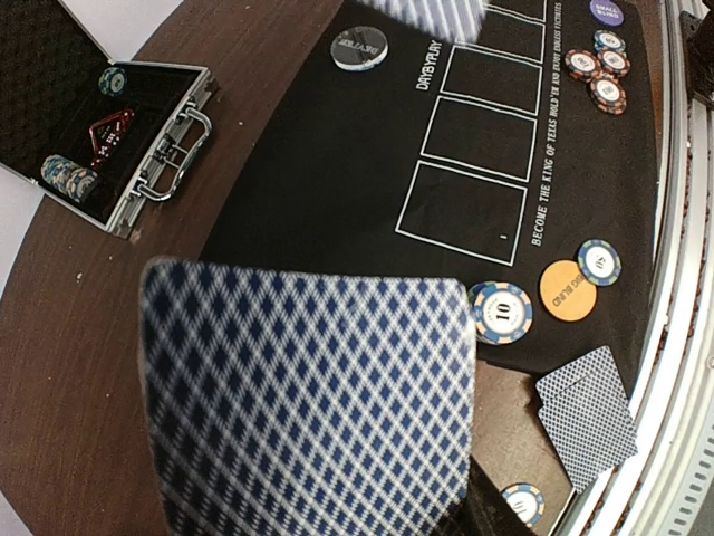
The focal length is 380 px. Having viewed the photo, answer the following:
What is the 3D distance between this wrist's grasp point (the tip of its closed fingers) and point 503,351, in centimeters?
19.4

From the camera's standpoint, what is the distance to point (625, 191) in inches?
10.80

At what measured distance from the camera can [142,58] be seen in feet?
1.383

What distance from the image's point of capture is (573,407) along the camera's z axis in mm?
232

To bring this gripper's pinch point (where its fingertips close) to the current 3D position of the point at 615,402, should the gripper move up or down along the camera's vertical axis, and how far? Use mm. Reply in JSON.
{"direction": "down", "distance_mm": 38}

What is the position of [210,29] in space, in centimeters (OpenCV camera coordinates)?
(-21.7, -34.4, 40.9)

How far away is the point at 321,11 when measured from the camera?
382mm

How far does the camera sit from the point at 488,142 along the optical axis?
305mm

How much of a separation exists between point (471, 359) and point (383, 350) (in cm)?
2.0

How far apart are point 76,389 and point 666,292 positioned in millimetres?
585

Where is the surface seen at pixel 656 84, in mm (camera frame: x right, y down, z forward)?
(330, -222, 301)

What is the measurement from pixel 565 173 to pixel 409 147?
0.139 meters

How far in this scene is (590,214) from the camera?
275 mm

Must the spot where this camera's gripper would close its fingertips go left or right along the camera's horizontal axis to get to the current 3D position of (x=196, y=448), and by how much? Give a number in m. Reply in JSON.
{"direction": "left", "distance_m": 0.025}

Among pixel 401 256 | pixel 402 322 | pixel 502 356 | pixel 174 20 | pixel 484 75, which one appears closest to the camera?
pixel 402 322

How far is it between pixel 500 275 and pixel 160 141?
345 mm

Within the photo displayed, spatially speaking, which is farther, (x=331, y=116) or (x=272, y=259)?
(x=331, y=116)

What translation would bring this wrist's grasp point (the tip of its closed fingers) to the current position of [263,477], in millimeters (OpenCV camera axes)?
(-17, -22, -43)

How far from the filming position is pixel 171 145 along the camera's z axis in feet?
1.113

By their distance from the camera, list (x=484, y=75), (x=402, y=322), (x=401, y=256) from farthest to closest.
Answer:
(x=484, y=75)
(x=401, y=256)
(x=402, y=322)

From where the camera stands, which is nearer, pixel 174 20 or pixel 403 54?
pixel 403 54

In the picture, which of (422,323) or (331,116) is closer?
(422,323)

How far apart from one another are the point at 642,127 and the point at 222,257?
417 millimetres

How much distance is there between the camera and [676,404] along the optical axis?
0.230 m

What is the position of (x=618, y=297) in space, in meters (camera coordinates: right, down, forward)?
(0.200, 0.015, 0.253)

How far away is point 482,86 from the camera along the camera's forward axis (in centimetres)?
32.1

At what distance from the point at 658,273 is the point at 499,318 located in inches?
6.85
